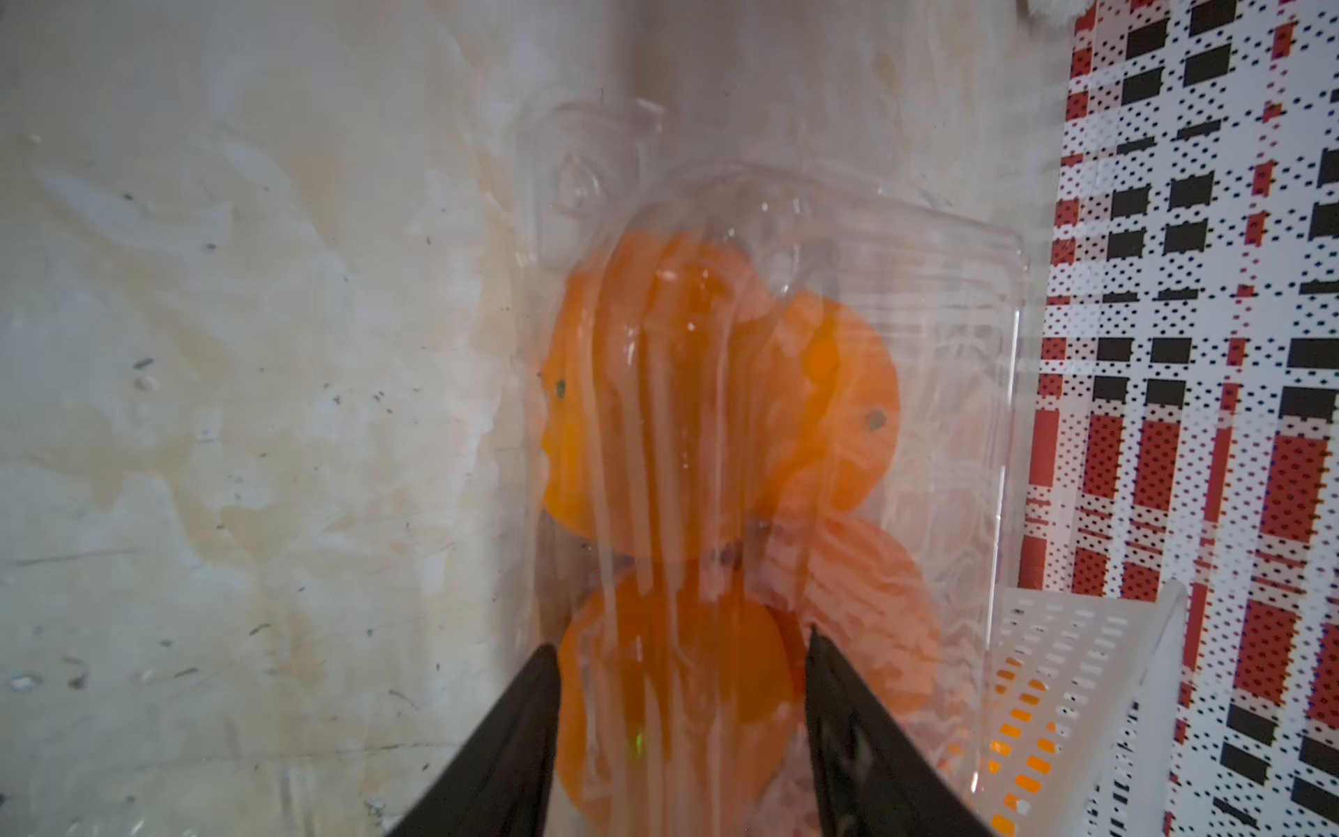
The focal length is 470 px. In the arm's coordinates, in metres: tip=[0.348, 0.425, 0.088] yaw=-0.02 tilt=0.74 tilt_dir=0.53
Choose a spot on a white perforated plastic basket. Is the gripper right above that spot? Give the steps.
White perforated plastic basket: at (1085, 652)
Where the gripper would land: (540, 558)
Gap right in the picture ≈ 0.233 m
Gap up in the picture ≈ -0.069 m
Picture right, in the arm's axes = (cos(yaw), sin(yaw)) = (cos(-0.02), sin(-0.02)) = (1.000, -0.020)
Picture up, in the arm's axes = (-sin(yaw), cos(yaw)) = (0.020, 1.000)
Move = gap right * picture right + gap up * picture up = 0.233 * (1.000, -0.020) + (-0.069) * (0.020, 1.000) = (0.232, -0.074) m
Goal = tip + move = (0.348, 0.425) + (0.232, -0.074) = (0.580, 0.351) m
Distance to move = sqrt(0.232^2 + (-0.074)^2) = 0.244 m
Lined up (within 0.02 m)? 0.244 >= 0.02, so no
